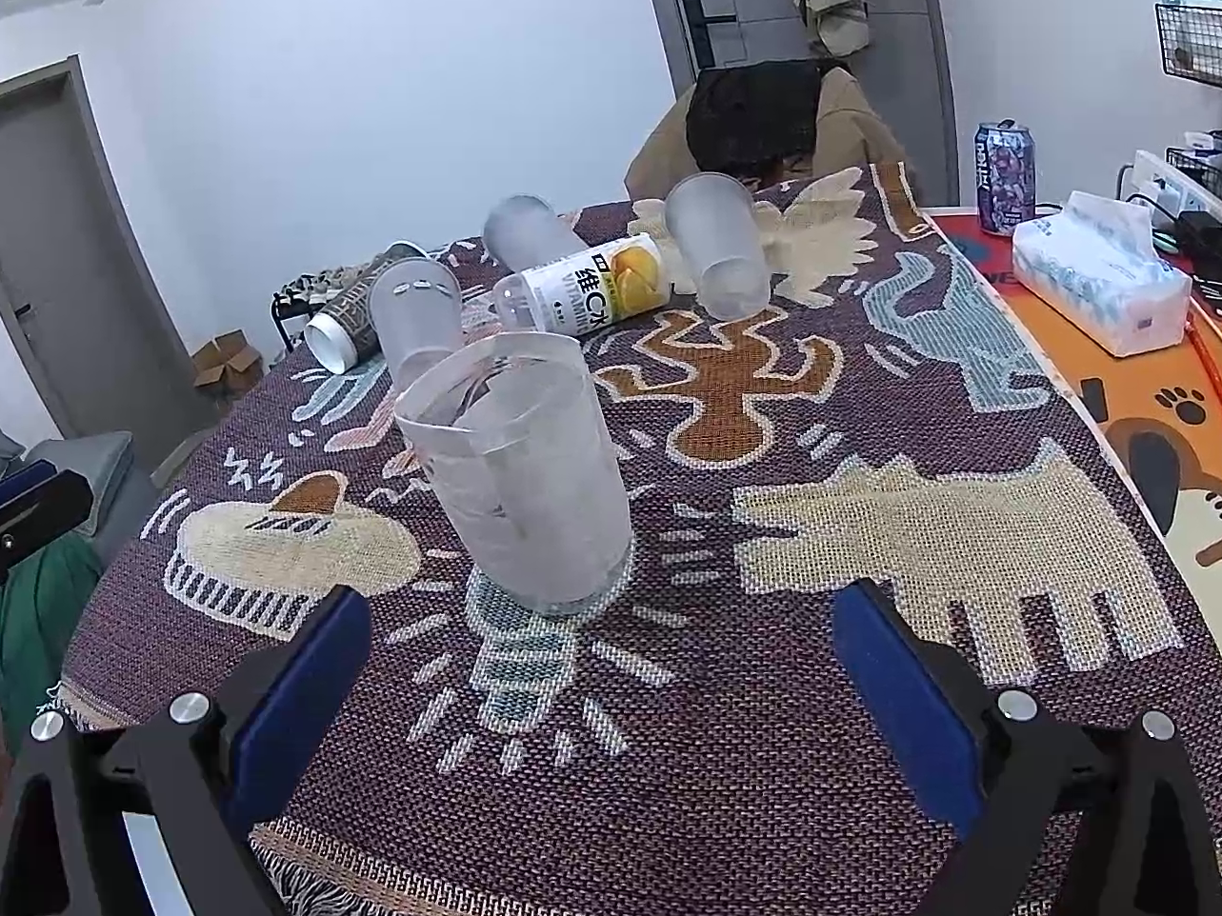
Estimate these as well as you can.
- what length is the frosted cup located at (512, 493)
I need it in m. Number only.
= 0.116
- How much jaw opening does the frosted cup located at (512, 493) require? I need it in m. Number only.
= 0.068
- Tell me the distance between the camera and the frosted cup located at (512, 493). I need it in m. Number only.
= 0.194
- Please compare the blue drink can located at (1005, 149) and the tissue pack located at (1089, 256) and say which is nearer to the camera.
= tissue pack
